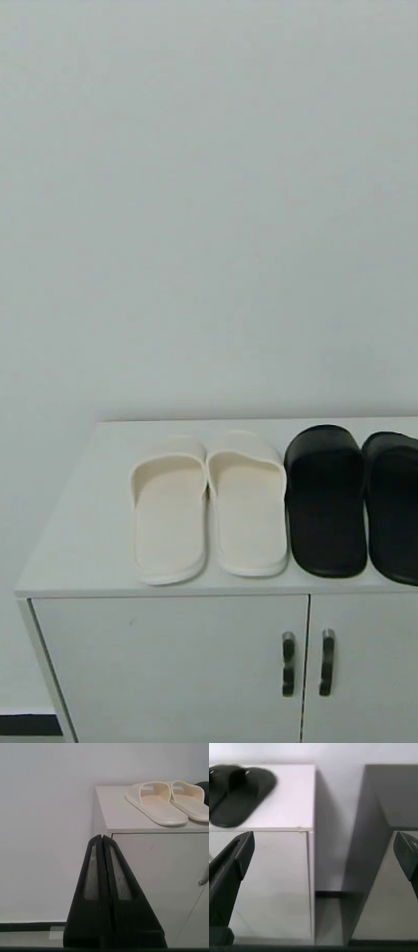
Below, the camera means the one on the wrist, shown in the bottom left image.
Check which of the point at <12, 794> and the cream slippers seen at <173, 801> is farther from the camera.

point at <12, 794>

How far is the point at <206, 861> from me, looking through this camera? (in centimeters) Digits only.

38.7

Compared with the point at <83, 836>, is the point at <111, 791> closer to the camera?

yep

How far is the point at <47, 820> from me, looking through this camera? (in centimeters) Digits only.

55.2

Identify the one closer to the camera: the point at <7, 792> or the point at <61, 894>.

point at <7, 792>

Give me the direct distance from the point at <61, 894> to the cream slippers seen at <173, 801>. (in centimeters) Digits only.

53.3

